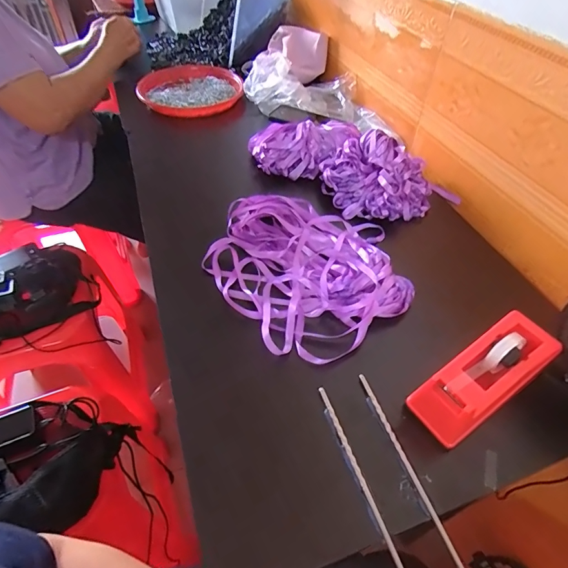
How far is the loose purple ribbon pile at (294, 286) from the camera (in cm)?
54.6
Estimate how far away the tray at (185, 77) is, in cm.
92.7
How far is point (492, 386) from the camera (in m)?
0.374
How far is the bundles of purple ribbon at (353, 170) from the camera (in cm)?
66.9
